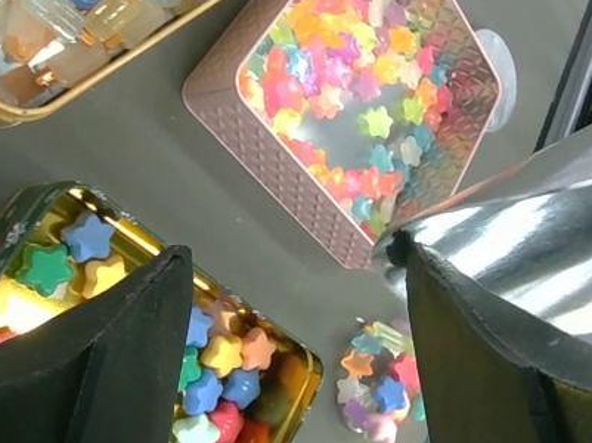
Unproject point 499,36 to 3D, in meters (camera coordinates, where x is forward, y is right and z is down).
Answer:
(0.494, 0.178, -0.162)

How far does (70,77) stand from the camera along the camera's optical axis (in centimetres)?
25.5

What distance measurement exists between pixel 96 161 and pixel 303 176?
104 mm

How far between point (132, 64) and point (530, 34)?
0.40 metres

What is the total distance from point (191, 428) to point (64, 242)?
0.12 metres

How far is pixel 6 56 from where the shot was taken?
0.24 metres

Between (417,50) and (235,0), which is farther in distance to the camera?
(417,50)

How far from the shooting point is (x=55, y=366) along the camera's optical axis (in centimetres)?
7.5

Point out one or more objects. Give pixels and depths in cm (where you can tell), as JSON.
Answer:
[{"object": "small glass jar", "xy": [384, 377]}, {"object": "pink tin", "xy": [360, 111], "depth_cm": 37.9}]

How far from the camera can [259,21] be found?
0.963ft

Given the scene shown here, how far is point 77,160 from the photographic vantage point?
27.4 cm

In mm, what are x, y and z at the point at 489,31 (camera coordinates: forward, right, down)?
(464, 159, -156)

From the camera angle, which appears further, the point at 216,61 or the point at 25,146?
the point at 216,61

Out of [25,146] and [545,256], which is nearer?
[545,256]

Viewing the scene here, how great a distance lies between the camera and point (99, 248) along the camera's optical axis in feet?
0.87

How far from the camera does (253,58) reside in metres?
0.31

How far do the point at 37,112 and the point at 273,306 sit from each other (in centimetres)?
19.0

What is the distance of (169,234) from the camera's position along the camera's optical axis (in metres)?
0.31
